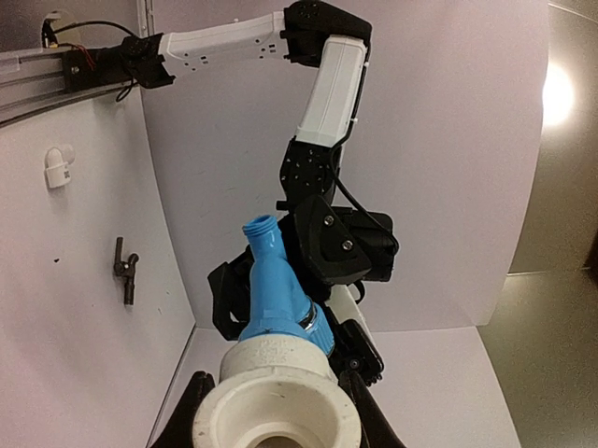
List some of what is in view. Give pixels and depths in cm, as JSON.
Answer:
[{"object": "faucet", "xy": [276, 289], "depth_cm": 13.7}, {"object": "fitting", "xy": [280, 369], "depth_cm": 7.2}]

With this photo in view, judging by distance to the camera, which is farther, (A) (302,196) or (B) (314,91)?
(B) (314,91)

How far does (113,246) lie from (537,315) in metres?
1.497

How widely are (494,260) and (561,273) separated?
2.994 ft

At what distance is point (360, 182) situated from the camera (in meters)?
0.730

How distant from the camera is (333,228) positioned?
22.1 centimetres

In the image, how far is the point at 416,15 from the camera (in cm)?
54.0

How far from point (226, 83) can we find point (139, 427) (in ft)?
2.595

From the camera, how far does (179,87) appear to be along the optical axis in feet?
2.118

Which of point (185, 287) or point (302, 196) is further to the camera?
point (185, 287)

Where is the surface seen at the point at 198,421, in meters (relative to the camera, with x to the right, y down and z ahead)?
(-0.021, 0.045, 0.062)

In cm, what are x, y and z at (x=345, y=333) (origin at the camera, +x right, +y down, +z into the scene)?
(4.0, 8.3, 23.3)

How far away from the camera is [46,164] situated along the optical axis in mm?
378

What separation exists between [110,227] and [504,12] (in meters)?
0.953

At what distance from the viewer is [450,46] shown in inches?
22.13

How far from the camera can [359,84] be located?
376 millimetres

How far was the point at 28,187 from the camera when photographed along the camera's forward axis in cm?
34.5

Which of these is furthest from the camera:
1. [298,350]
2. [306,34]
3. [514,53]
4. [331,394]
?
[514,53]
